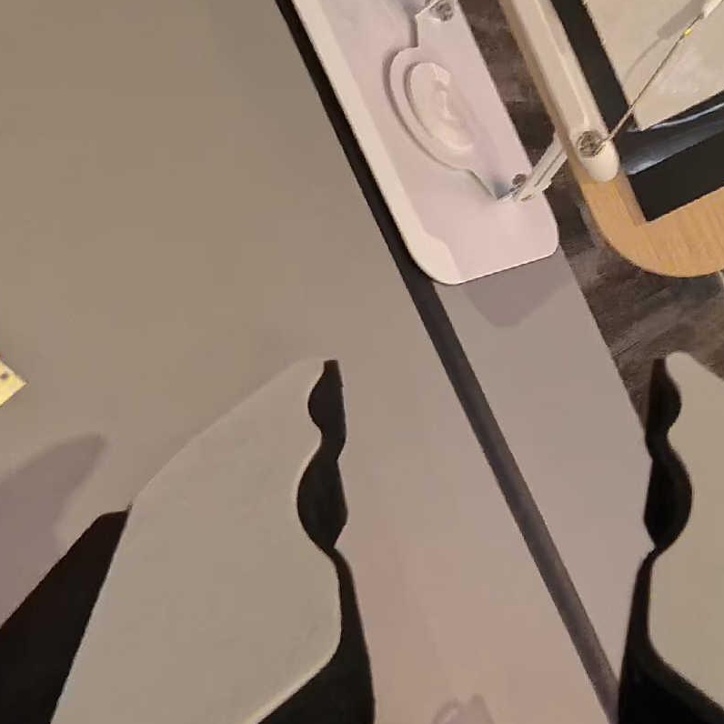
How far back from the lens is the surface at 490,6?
212.8 centimeters
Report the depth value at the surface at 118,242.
33.4 centimeters
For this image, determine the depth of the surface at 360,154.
44.6 centimeters
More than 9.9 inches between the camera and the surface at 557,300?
yes
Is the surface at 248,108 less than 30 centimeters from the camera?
no
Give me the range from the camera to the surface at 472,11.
204.9 centimeters
